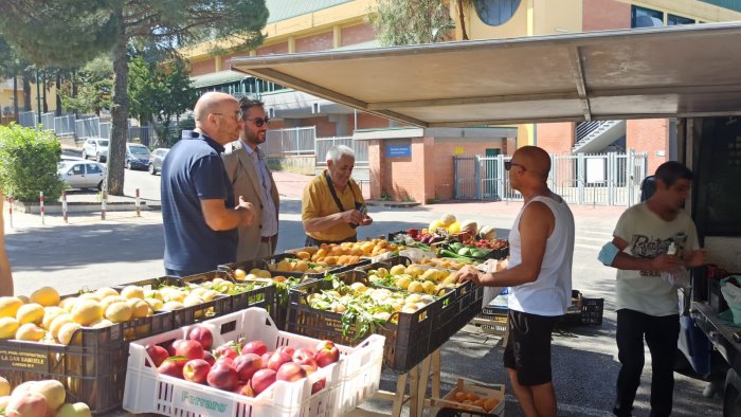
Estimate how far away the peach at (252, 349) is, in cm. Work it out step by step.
Opposite edges: (242, 347), (267, 349)
Actual size: about 10.5 cm
Size in the image = sqrt((267 - 242)^2 + (349 - 347)^2) = 25 px
Focal length: about 680 px
Distance from the camera = focal length * actual size / size in the image = 680 * 10.5 / 25 = 285.6 cm
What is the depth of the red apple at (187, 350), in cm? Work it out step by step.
Opposite edges: (175, 351), (204, 351)
Actual size: about 11.3 cm
Size in the image = 204 - 175 = 29 px
Distance from the camera = focal length * actual size / size in the image = 680 * 11.3 / 29 = 265.0 cm
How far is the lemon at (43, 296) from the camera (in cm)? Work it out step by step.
Opposite edges: (29, 297), (60, 297)
Actual size: about 13.8 cm
Size in the image = 60 - 29 = 31 px
Distance from the camera = focal length * actual size / size in the image = 680 * 13.8 / 31 = 302.7 cm
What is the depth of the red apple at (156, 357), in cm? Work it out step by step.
Opposite edges: (148, 346), (160, 365)
Actual size: about 8.7 cm
Size in the image = sqrt((160 - 148)^2 + (365 - 346)^2) = 22 px
Distance from the camera = focal length * actual size / size in the image = 680 * 8.7 / 22 = 268.9 cm
